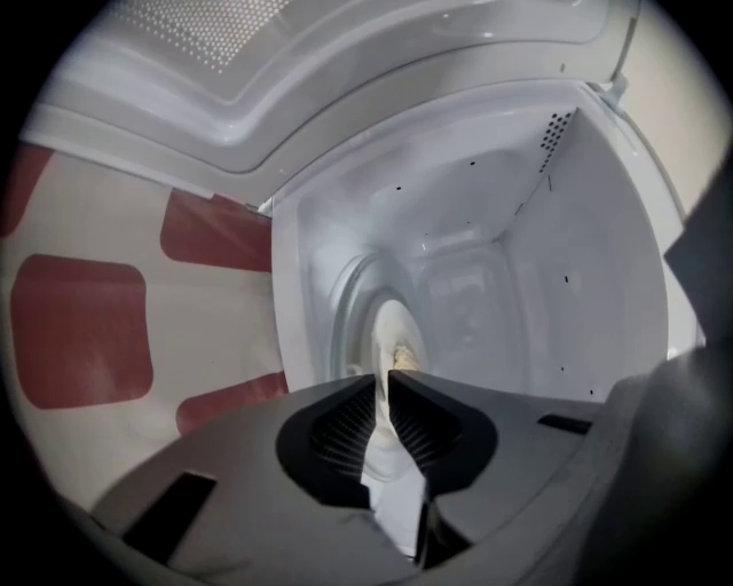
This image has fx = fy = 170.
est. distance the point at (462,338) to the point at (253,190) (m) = 0.331
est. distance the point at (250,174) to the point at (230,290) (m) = 0.071
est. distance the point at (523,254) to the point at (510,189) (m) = 0.116
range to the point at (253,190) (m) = 0.085
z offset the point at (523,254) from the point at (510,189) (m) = 0.071
